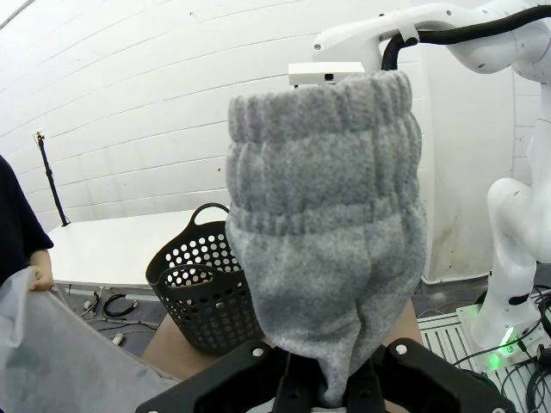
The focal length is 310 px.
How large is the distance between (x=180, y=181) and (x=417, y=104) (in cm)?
140.2

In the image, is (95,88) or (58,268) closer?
(58,268)

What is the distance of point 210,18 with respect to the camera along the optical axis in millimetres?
1438

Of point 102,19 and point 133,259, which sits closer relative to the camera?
point 133,259

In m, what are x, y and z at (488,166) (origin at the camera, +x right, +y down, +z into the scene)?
(1.220, -0.247, 1.473)

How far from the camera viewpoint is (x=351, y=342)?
0.082 m

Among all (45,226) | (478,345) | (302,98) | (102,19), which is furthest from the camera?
(45,226)

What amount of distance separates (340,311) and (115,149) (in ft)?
6.685

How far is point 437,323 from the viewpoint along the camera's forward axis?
0.711 meters

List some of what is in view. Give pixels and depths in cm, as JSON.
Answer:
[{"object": "gathered waistband", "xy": [328, 156], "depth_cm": 7.0}]

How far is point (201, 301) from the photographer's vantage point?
0.497 metres

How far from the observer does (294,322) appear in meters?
0.083

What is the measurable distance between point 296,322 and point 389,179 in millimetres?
46

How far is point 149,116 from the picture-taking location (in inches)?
66.28

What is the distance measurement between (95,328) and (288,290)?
2.498 metres

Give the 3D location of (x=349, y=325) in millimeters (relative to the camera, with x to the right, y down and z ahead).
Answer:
(21, 33, 82)

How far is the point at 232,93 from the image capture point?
1.594 m

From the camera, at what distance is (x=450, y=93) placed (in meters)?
1.367
